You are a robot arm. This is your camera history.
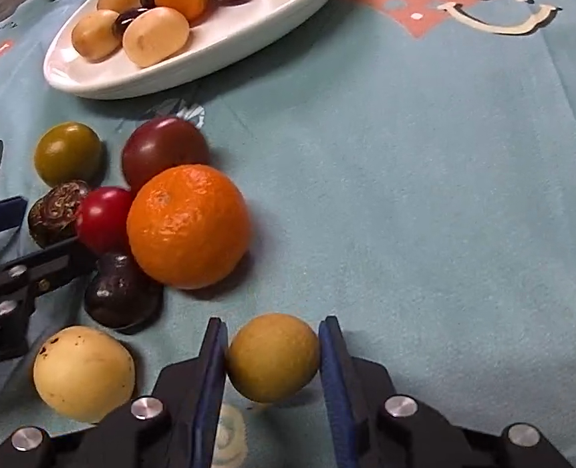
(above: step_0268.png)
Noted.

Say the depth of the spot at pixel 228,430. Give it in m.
0.125 metres
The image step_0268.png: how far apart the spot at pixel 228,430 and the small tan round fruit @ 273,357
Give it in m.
0.040 metres
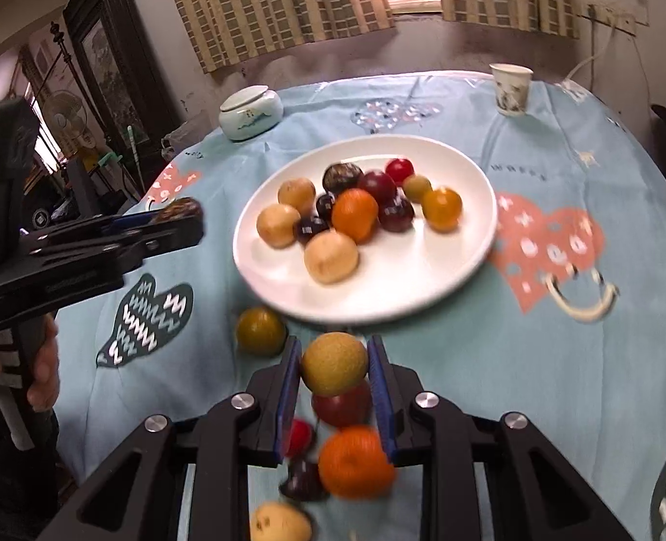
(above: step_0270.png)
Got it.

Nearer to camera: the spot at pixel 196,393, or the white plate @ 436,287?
the white plate @ 436,287
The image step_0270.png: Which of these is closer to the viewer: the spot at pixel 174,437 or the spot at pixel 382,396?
the spot at pixel 174,437
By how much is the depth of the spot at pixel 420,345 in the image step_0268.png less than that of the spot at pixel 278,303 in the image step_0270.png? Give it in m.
0.096 metres
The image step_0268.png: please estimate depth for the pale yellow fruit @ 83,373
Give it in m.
0.116 metres
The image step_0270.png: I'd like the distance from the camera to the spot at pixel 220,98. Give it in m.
1.278 metres
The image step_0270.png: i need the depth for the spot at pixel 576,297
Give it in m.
0.183 metres
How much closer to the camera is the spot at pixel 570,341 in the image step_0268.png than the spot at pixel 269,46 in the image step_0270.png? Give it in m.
0.853 metres
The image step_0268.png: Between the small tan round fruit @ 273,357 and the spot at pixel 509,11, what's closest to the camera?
the small tan round fruit @ 273,357
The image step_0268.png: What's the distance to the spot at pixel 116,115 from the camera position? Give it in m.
0.238 metres
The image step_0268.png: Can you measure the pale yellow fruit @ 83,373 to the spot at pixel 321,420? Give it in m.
0.078 metres
